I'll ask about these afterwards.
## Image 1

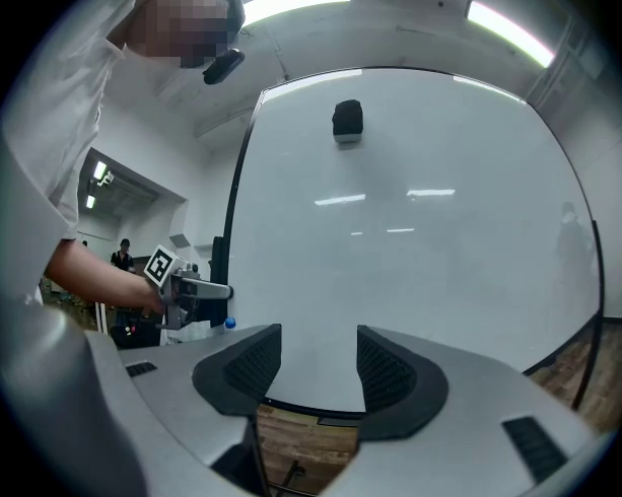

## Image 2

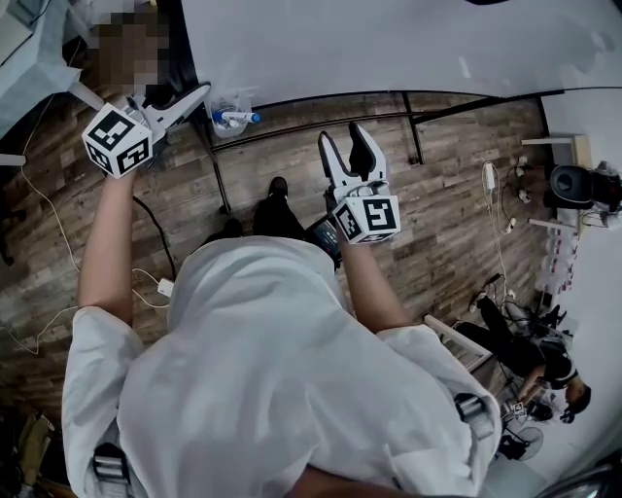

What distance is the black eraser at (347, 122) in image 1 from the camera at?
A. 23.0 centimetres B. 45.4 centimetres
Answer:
A
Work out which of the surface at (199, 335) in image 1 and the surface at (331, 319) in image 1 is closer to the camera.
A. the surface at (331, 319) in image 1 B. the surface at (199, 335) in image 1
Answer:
A
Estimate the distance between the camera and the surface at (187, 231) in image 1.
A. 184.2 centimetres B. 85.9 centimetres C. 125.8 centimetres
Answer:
A
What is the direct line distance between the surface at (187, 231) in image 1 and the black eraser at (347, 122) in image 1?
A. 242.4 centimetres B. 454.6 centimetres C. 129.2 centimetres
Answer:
A
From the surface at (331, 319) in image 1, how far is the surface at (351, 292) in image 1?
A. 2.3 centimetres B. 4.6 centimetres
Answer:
B
